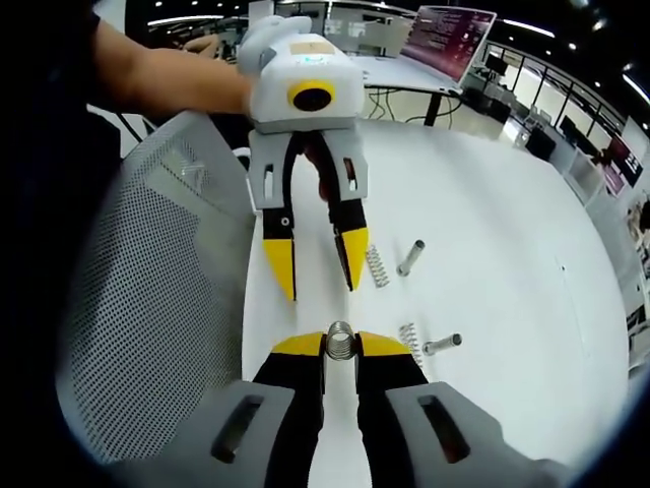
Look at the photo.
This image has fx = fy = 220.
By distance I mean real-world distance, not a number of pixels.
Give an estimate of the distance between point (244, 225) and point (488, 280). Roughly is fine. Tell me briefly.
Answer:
14 inches or so.
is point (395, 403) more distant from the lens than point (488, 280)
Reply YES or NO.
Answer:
NO
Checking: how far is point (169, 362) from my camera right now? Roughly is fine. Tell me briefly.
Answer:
Maybe 5 inches.
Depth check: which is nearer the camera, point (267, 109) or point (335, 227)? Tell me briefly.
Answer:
The closer one is point (267, 109).
